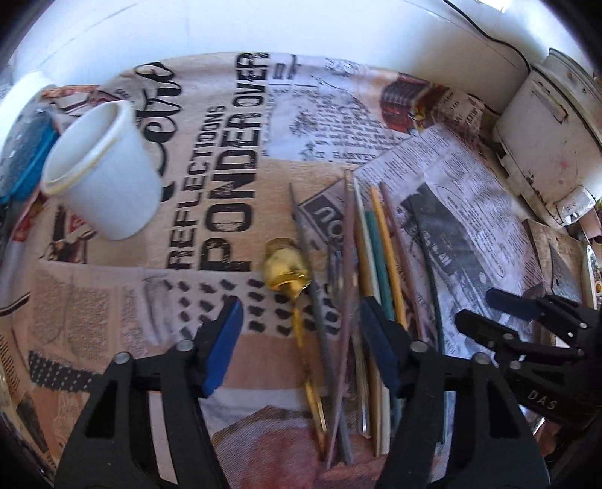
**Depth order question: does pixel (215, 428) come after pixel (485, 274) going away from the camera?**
no

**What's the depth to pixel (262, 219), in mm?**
183 millimeters

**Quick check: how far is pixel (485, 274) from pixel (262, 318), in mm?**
223 millimeters

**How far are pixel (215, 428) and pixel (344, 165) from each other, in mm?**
251 millimeters

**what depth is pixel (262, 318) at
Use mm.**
152 millimeters

